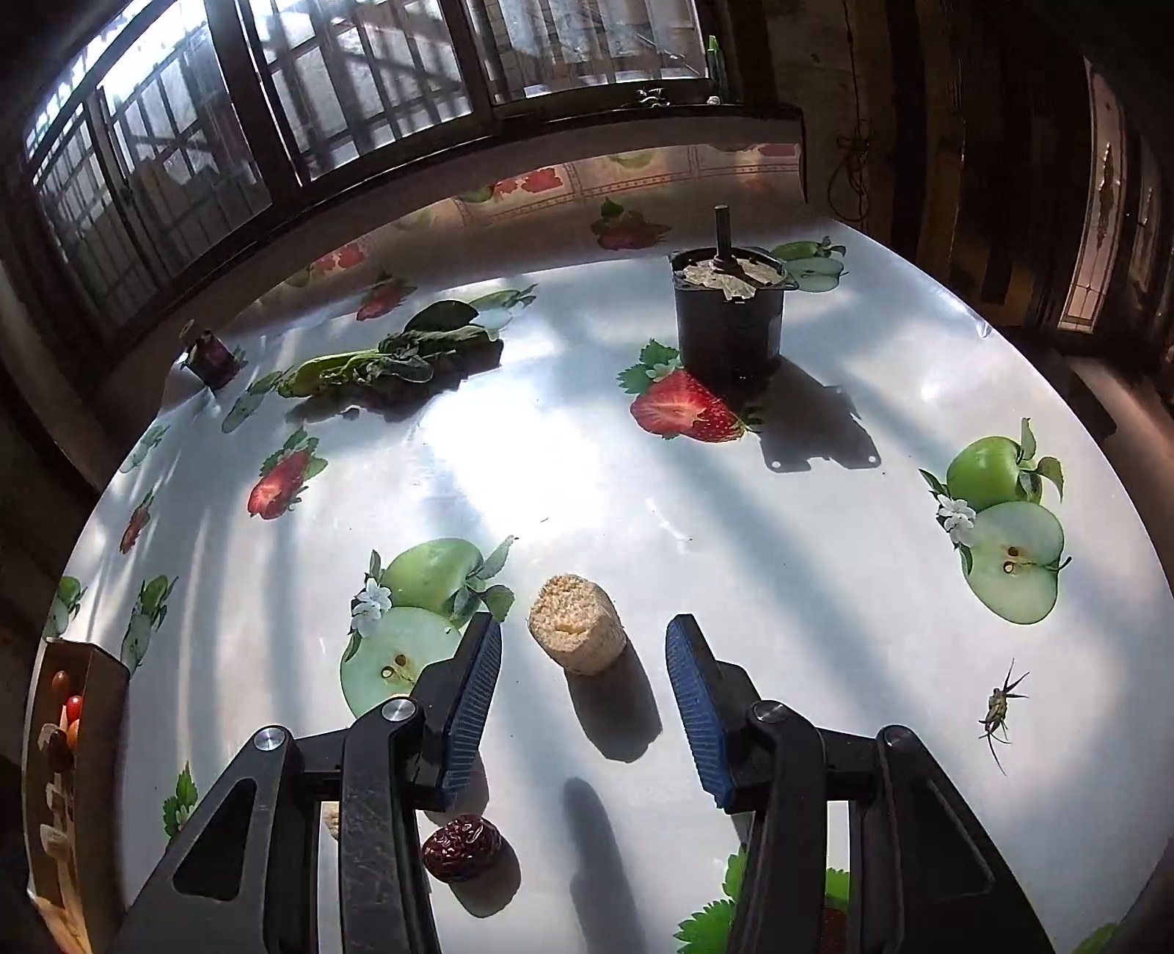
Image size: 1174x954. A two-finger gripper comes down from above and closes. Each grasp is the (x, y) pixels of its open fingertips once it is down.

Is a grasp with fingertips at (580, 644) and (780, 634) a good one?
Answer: No

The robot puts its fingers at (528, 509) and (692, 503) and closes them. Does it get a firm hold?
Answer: No

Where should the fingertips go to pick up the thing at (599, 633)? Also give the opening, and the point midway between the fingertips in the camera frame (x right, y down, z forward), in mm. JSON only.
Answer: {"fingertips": [[520, 671], [646, 607]], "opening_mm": 48, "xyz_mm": [1, 45, 146]}

